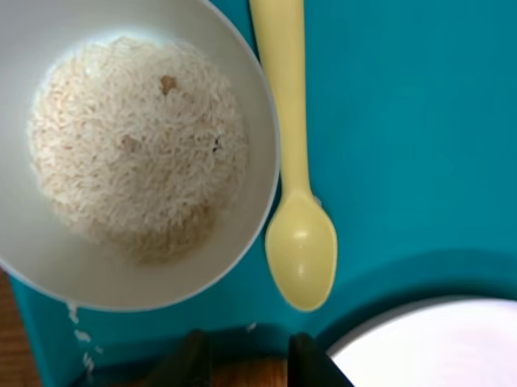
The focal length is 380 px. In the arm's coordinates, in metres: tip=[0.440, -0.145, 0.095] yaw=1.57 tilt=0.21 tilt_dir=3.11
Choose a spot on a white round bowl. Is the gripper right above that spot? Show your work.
White round bowl: pixel (470, 360)
Where the gripper would land: (247, 234)
Gap right in the picture ≈ 0.119 m
Gap up in the picture ≈ -0.069 m
Picture right, in the arm's axes = (cos(yaw), sin(yaw)) = (cos(1.57), sin(1.57)) = (0.001, 1.000)
Picture up, in the arm's axes = (-sin(yaw), cos(yaw)) = (-1.000, 0.001)
Move = gap right × picture right + gap up × picture up = 0.119 × (0.001, 1.000) + (-0.069) × (-1.000, 0.001) = (0.069, 0.119) m
New position = tip + move = (0.440, -0.145) + (0.069, 0.119) = (0.509, -0.026) m
Distance to move = √(0.069² + 0.119²) = 0.138 m
Lined up (within 0.02 m)? 0.138 ≥ 0.02, so no
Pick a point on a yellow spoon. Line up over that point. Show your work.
Yellow spoon: pixel (300, 237)
Where the gripper would land: (247, 234)
Gap right in the picture ≈ 0.024 m
Gap up in the picture ≈ 0.003 m
Picture right, in the arm's axes = (cos(yaw), sin(yaw)) = (cos(1.57), sin(1.57)) = (0.001, 1.000)
Picture up, in the arm's axes = (-sin(yaw), cos(yaw)) = (-1.000, 0.001)
Move = gap right × picture right + gap up × picture up = 0.024 × (0.001, 1.000) + 0.003 × (-1.000, 0.001) = (-0.003, 0.024) m
New position = tip + move = (0.440, -0.145) + (-0.003, 0.024) = (0.437, -0.121) m
Distance to move = √((-0.003)² + 0.024²) = 0.024 m
Lined up before the move (within 0.02 m)? 0.024 ≥ 0.02, so no
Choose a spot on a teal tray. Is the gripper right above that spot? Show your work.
Teal tray: pixel (468, 88)
Where the gripper would land: (247, 234)
Gap right in the picture ≈ 0.098 m
Gap up in the picture ≈ 0.069 m
Picture right, in the arm's axes = (cos(yaw), sin(yaw)) = (cos(1.57), sin(1.57)) = (0.001, 1.000)
Picture up, in the arm's axes = (-sin(yaw), cos(yaw)) = (-1.000, 0.001)
Move = gap right × picture right + gap up × picture up = 0.098 × (0.001, 1.000) + 0.069 × (-1.000, 0.001) = (-0.069, 0.098) m
New position = tip + move = (0.440, -0.145) + (-0.069, 0.098) = (0.371, -0.047) m
Distance to move = √((-0.069)² + 0.098²) = 0.120 m
Lined up (within 0.02 m)? 0.120 ≥ 0.02, so no
